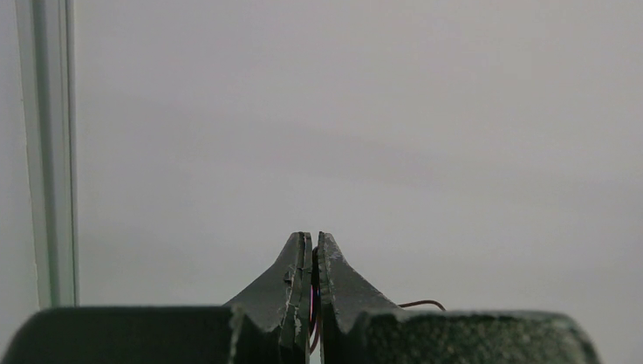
how about point [181, 105], is it farther than 20 cm from the camera
Write 1 for yes and 0 for no. 1
From where this photo was taken, how far away is point [52, 256]? 37.9 cm
depth from camera for point [466, 195] 49.5 cm
Compute the depth of point [440, 186] in camera coordinates. 47.9 cm
Any idea how far point [126, 150] is from point [440, 186]? 36.2 cm
Work out how far point [509, 139] is from point [466, 195]. 8.8 cm
From this vantage point, how far off is point [327, 52]? 37.7 cm
